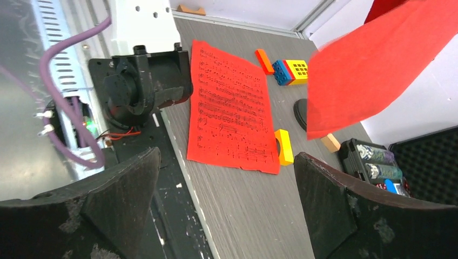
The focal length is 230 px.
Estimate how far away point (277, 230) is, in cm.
42.6
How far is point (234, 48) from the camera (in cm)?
60.2
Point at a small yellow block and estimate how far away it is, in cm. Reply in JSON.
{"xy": [283, 147], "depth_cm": 49.9}
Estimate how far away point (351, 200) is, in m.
0.081
